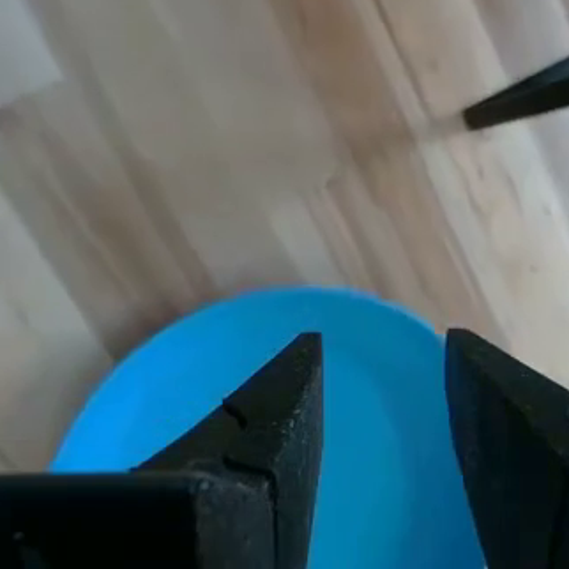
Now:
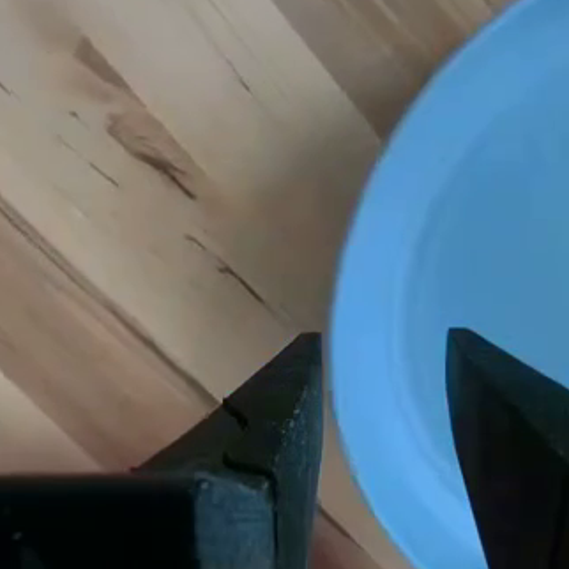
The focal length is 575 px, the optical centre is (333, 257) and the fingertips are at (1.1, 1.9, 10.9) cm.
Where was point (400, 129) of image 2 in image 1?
[129, 357]
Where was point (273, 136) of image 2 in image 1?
[39, 354]
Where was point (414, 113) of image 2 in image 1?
[142, 349]
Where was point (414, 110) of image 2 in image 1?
[143, 347]
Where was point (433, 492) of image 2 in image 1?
out of view
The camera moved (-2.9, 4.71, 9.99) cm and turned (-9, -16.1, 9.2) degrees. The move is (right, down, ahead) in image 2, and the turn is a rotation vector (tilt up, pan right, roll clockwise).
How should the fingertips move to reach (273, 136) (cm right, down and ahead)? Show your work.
Same point in image 1: (39, 354)
Lens distortion: small
With the camera's turn undone = (39, 354) rotated by (9, 16.1, -9.2) degrees = (234, 287)
Disparity in y = 287 - 136 = 151 px
Pixels from centre = 287 - 257 = 30 px
Depth = (focal length · move down - pixels from centre · move ahead) / disparity = (575 · 4.71 - 30 · 9.99) / 151 = (2708.25 - 299.7) / 151 = 2408.55 / 151 = 16.0 cm
Right of the camera = (x - centre x) · depth / focal length = (273 - 333) · 16.0 / 575 = -1.7 cm
Down from the camera = (y - centre y) · depth / focal length = (136 - 257) · 16.0 / 575 = -3.4 cm
Offset = (right, down, depth) - fingertips = (-1.7, -3.4, 16.0) - (1.1, 1.9, 10.9) = (-2.8, -5.3, 5.1) cm
If I closed now, would that point be between the fingertips? no
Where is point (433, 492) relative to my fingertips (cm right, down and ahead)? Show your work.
Same point in image 1: out of view, so can't triangulate
Estimated depth ≈ 17.4 cm
Right of the camera = (x - centre x) · depth / focal length = (433 - 333) · 17.4 / 575 = 3.0 cm
Down from the camera = (y - centre y) · depth / focal length = (492 - 257) · 17.4 / 575 = 7.1 cm
Offset = (right, down, depth) - fingertips = (3.0, 7.1, 17.4) - (1.1, 1.9, 10.9) = (1.9, 5.2, 6.5) cm
If I closed now, would that point be between the fingertips? no
